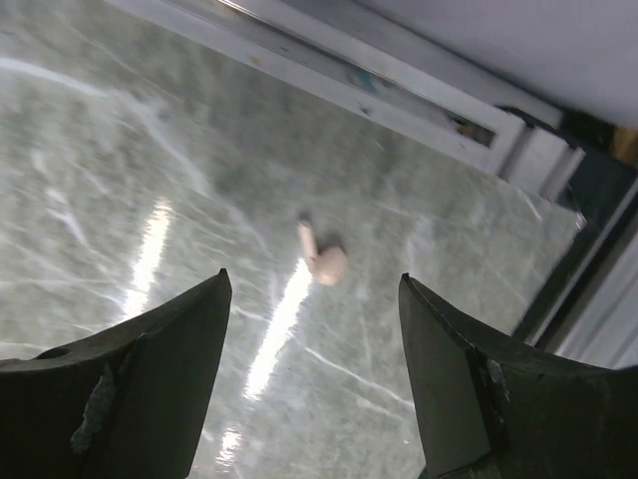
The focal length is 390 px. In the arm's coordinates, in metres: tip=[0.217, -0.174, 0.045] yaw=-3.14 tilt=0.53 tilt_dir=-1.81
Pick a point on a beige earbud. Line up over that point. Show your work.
Beige earbud: pixel (326, 266)
Where the gripper would land: (304, 248)
Offset right in the image ~ 0.010 m
Offset up in the image ~ -0.010 m
Image right, in the arm's axes = (cos(yaw), sin(yaw)) = (cos(-3.14), sin(-3.14)) = (-1.000, -0.002)
Image up, in the arm's axes = (-sin(yaw), cos(yaw)) = (0.002, -1.000)
Move = offset right * image right + offset up * image up = 0.010 * (-1.000, -0.002) + (-0.010) * (0.002, -1.000) = (-0.010, 0.010) m
Target = tip + move = (0.217, -0.174) + (-0.010, 0.010) = (0.207, -0.164) m
Distance to move = sqrt((-0.010)**2 + 0.010**2) = 0.014 m
Already lined up (within 0.02 m)? 0.014 < 0.02, so yes
